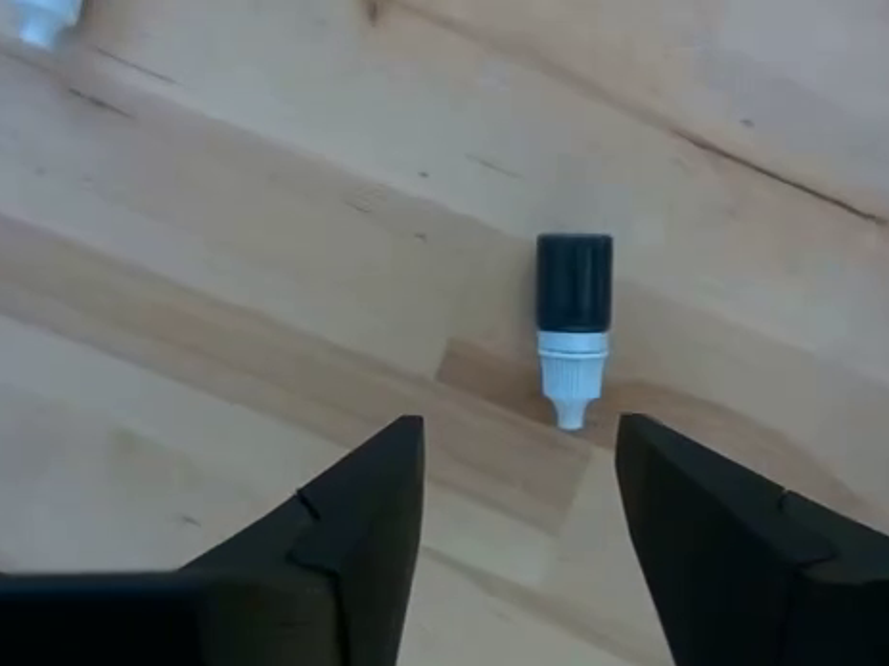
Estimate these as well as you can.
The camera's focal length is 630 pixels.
measured depth of the small bottle @ (575,255) = 151 millimetres.
the small bottle @ (575,255) aperture needed = 16 millimetres.
object length the small bottle @ (575,255) = 51 millimetres.
